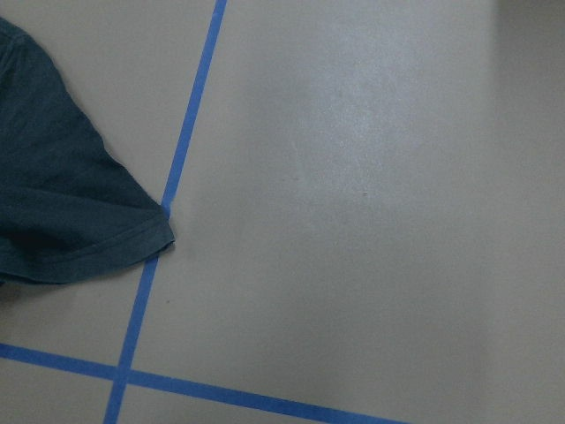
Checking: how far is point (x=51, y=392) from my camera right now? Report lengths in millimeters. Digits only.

297

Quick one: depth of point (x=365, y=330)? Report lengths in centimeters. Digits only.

29.9

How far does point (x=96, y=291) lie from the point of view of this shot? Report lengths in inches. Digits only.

12.5

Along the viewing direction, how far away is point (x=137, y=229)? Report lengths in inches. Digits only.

12.6

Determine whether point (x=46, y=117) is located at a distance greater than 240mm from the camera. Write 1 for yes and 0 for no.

1

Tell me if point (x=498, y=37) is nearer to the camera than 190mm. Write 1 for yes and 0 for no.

0

